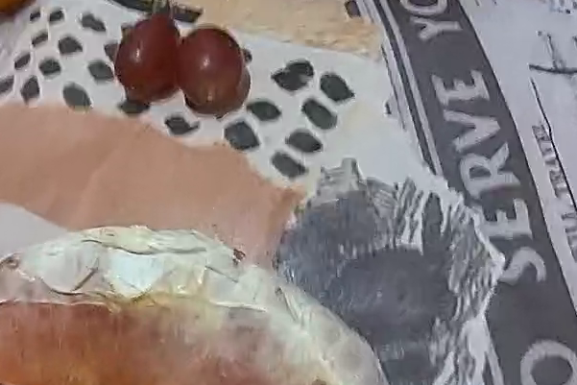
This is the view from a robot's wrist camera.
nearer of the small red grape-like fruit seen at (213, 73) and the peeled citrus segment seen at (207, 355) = peeled citrus segment
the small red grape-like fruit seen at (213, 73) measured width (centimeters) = 1.9
